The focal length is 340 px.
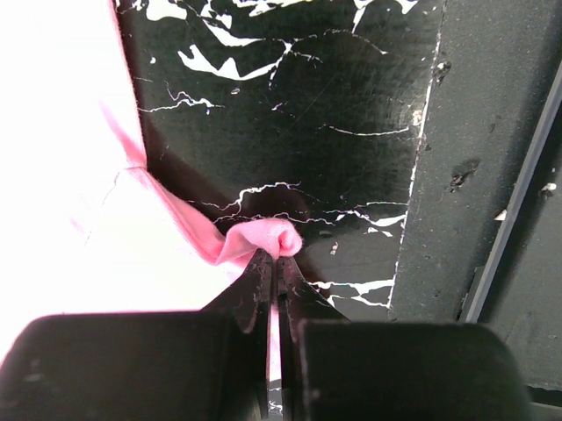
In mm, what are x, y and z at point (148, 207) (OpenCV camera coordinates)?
(-58, -3, 148)

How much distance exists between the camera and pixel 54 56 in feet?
0.411

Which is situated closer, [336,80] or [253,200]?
[336,80]

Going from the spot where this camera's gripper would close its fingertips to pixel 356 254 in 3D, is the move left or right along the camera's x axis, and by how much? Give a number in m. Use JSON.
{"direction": "right", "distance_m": 0.034}

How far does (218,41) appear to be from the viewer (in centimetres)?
11.5

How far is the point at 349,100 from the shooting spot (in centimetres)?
11.6

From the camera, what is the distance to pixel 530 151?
12.0 centimetres

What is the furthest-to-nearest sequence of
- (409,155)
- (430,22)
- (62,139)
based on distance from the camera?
(62,139), (409,155), (430,22)

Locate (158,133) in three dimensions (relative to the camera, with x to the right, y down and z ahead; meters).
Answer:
(-0.050, -0.032, 0.138)

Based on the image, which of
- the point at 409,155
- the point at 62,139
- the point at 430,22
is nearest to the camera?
the point at 430,22

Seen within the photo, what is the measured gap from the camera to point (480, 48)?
10.8 centimetres

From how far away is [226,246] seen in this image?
14.9 centimetres

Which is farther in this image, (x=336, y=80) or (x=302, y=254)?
(x=302, y=254)

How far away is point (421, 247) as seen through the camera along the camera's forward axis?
15.2cm

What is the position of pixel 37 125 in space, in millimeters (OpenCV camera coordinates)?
(-103, -37, 142)

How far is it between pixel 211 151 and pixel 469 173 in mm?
101

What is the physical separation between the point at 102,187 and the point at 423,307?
161 millimetres

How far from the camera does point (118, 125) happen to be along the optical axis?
0.136m

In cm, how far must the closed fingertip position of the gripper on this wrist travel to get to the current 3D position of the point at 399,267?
5.9

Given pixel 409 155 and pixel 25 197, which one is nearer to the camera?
pixel 409 155

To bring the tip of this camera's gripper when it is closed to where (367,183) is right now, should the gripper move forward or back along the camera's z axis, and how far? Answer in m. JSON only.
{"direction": "back", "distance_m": 0.019}

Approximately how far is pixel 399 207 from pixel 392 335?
4.08 inches

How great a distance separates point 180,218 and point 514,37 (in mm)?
136

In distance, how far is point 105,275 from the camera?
0.172 m

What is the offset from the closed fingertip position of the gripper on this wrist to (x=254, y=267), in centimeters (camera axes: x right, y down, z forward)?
(-0.8, -0.1, -3.0)
